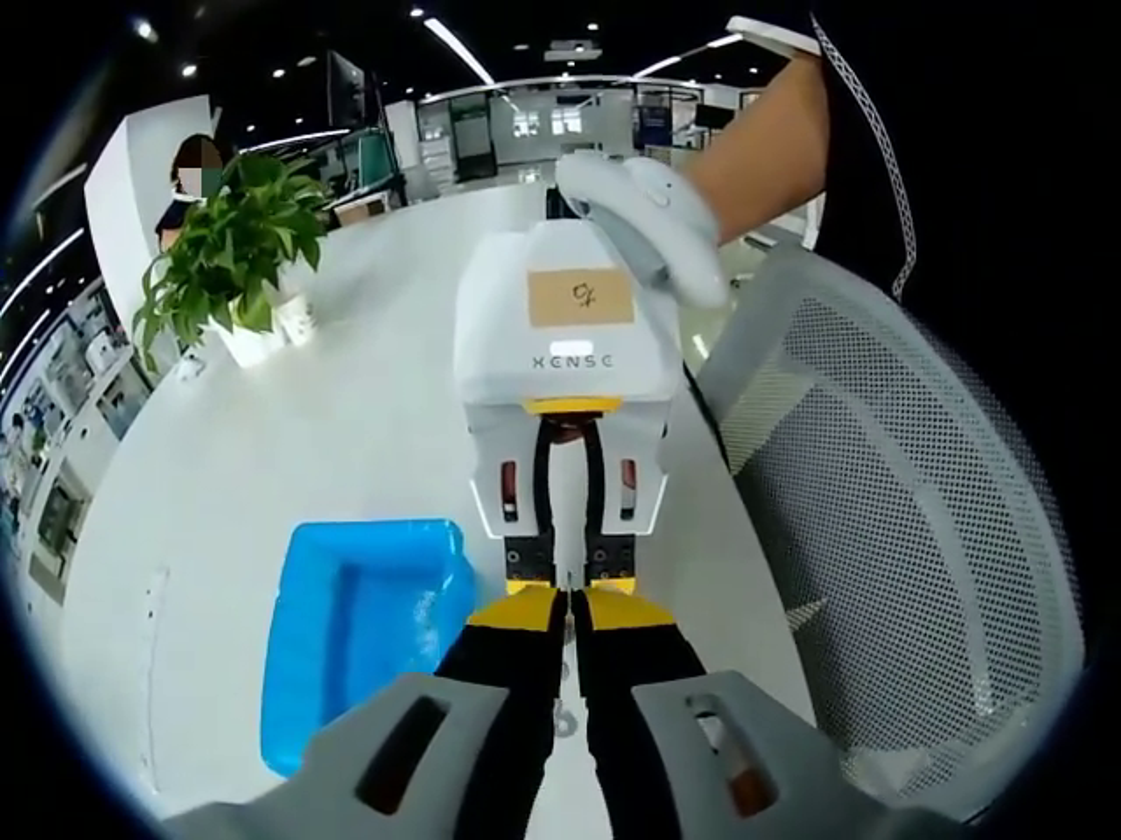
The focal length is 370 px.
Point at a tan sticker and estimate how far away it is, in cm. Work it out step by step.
Position in the image: (582, 296)
Opposite edges: (530, 299), (632, 295)
Apparent size = √((632 − 530)² + (299 − 295)²) = 102 px
Actual size ≈ 2.5 cm
Depth = focal length × actual size / apparent size = 370 × 2.5 / 102 = 9.1 cm
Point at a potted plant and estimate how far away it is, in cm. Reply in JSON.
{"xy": [282, 223], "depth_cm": 33.2}
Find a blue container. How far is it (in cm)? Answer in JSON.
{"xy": [375, 595], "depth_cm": 20.4}
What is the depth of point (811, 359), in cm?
24.2
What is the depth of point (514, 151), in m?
4.314
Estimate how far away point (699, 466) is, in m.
0.268
